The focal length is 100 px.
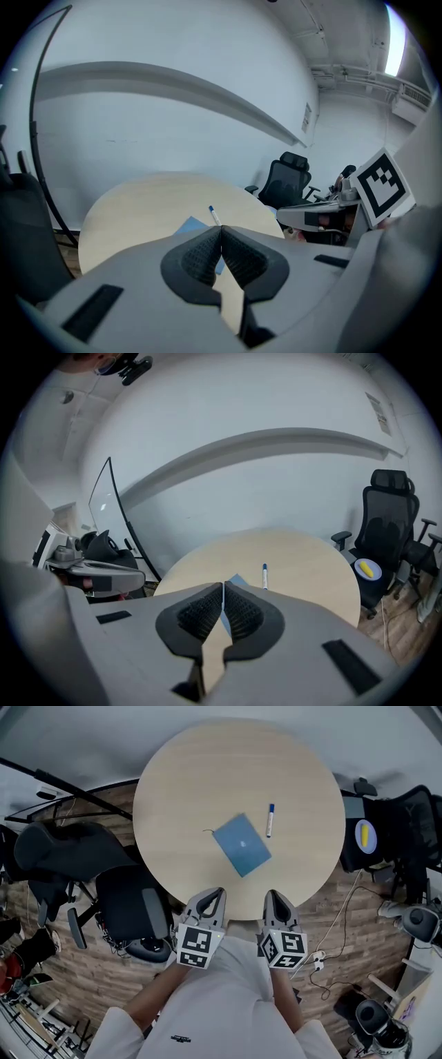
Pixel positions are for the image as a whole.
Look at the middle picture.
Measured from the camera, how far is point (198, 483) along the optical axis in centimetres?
87.0

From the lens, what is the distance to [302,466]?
2.211 feet

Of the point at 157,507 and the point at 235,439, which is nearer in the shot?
the point at 235,439

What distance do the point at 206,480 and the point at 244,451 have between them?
0.399m

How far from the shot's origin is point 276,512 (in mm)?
852

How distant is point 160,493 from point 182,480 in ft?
0.975

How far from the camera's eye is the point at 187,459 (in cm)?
75.8

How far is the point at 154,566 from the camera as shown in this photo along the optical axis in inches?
53.97

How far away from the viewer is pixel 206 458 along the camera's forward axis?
30.67 inches

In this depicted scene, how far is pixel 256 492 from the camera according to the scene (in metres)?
0.826

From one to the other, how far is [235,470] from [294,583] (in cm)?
85.5

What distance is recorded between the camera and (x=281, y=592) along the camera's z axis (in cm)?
31.8

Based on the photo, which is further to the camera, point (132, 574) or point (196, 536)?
point (196, 536)

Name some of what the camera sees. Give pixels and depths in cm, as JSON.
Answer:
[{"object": "pen", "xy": [263, 575], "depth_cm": 40.3}]

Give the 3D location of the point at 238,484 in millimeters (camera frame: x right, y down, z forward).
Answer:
(132, -380, 824)

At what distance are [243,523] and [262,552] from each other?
41.4 centimetres

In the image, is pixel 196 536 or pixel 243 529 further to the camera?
pixel 196 536

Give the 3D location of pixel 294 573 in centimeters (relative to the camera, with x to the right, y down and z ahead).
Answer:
(30.0, 18.3, 36.8)
